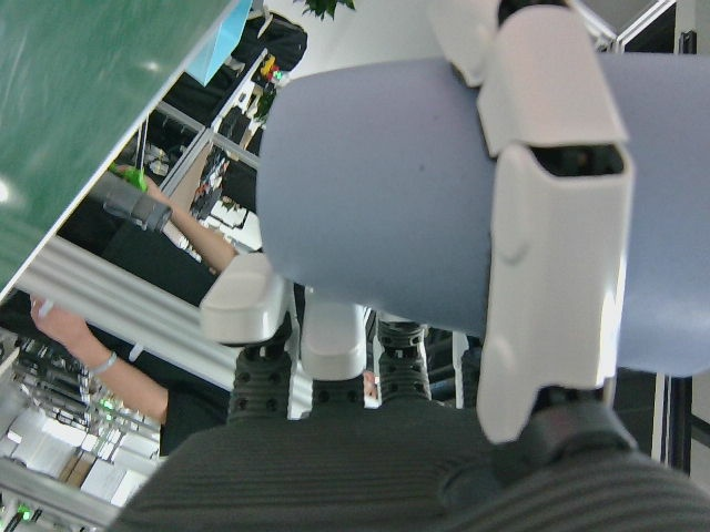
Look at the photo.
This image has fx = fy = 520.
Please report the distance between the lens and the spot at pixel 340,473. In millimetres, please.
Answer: 93 mm
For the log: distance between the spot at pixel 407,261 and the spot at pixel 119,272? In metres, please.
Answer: 0.542 m
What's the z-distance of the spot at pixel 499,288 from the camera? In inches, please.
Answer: 3.4 in
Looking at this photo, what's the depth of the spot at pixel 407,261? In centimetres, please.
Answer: 13.6 cm
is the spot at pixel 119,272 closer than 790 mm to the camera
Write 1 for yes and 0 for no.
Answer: 1
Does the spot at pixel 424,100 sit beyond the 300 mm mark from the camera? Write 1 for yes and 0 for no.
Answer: 0
